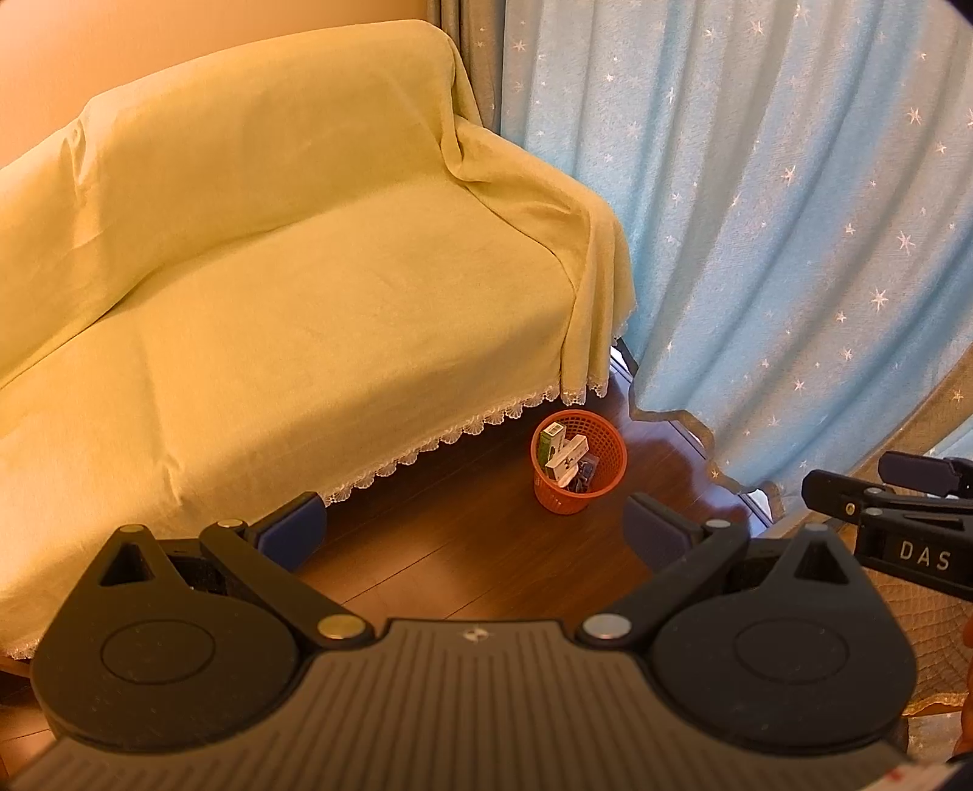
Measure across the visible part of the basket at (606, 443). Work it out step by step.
Real size ≈ 20.4 cm
Edges: (533, 465), (626, 455)
Apparent size = √((626 - 533)² + (465 - 455)²) = 94 px
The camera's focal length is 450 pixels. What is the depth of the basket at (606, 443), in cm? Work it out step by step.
Depth = focal length · real size / apparent size = 450 · 20.4 / 94 = 97.7 cm
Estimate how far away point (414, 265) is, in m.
0.83
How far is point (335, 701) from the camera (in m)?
0.04
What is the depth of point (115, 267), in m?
0.60
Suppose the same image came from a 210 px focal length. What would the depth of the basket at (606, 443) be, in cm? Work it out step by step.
Depth = focal length · real size / apparent size = 210 · 20.4 / 94 = 45.6 cm
